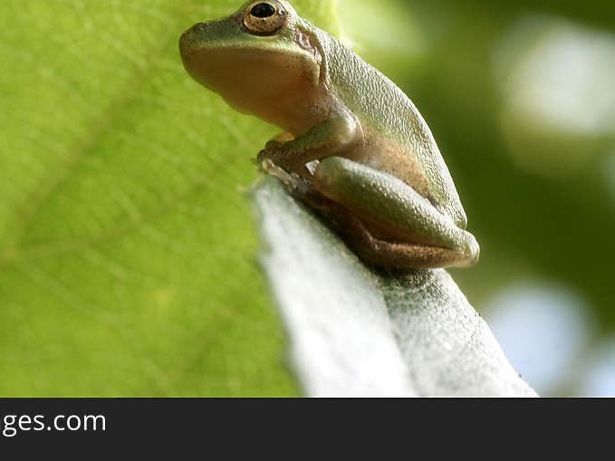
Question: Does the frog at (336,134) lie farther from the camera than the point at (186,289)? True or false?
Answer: true

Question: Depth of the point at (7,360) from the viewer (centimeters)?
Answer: 10.1cm

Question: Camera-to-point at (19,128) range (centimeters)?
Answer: 10.2cm

